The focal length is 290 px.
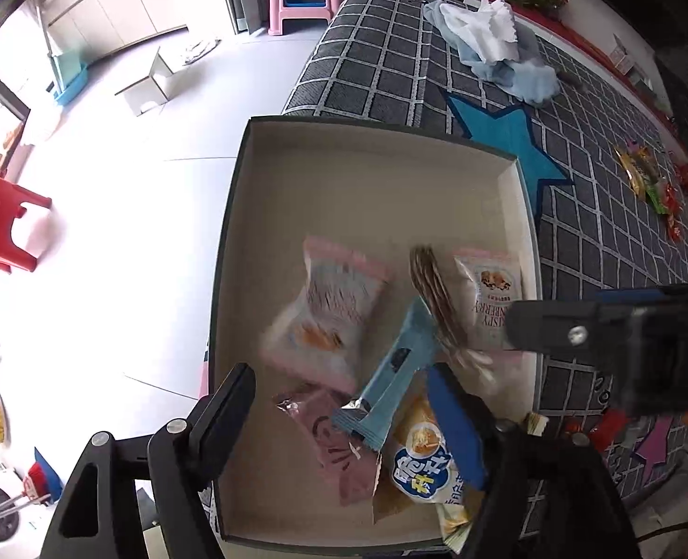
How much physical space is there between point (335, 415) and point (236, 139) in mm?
893

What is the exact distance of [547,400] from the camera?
175 millimetres

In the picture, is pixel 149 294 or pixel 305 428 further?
pixel 149 294

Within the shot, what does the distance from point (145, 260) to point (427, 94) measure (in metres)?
0.82

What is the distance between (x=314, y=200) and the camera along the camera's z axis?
18.1 cm

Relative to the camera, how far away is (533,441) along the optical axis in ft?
0.20

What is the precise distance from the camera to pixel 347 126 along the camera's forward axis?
0.17 m

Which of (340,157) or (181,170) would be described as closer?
(340,157)

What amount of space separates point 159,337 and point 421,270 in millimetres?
748

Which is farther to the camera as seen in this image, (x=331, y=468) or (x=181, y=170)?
(x=181, y=170)

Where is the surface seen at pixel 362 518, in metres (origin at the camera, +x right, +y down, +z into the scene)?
(0.012, 0.157, 0.142)

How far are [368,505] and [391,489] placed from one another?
0.078ft

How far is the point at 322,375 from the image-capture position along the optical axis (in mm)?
151

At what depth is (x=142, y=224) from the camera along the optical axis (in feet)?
2.37

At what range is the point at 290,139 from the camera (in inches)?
7.03

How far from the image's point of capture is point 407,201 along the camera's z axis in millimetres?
188

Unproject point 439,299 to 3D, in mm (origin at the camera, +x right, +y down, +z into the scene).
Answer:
(57, 12, 165)
